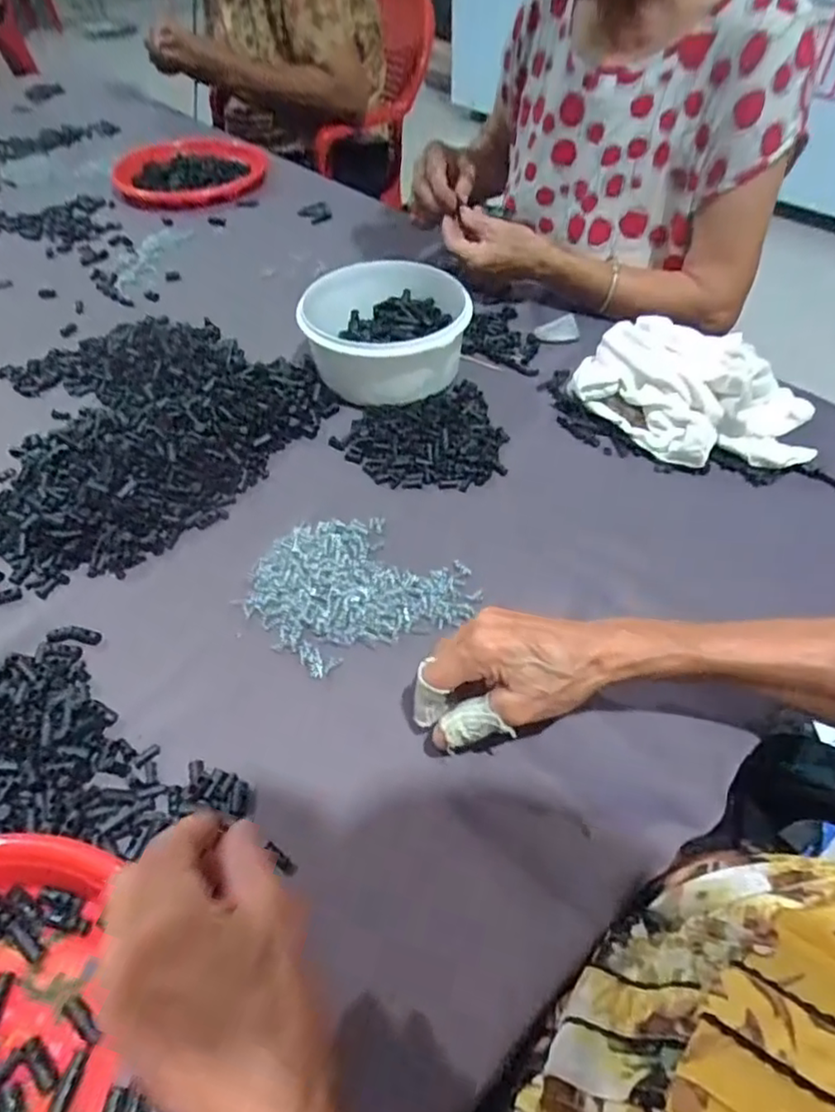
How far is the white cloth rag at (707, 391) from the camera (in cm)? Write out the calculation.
Endpoints: (573, 371), (808, 419)
True span ≈ 21.6 cm
Span in pixels = sqrt((808 - 573)^2 + (419 - 371)^2) = 240 px
Focal length ≈ 640 px
Distance = focal length * true span / span in pixels = 640 * 21.6 / 240 = 57.6 cm
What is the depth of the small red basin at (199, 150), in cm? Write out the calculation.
Endpoints: (111, 182), (269, 164)
True span ≈ 24.6 cm
Span in pixels = sqrt((269 - 111)^2 + (182 - 164)^2) = 159 px
Distance = focal length * true span / span in pixels = 640 * 24.6 / 159 = 99.0 cm
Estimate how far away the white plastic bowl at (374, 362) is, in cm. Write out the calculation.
Endpoints: (295, 316), (472, 316)
True span ≈ 17.5 cm
Span in pixels = 472 - 295 = 177 px
Distance = focal length * true span / span in pixels = 640 * 17.5 / 177 = 63.3 cm
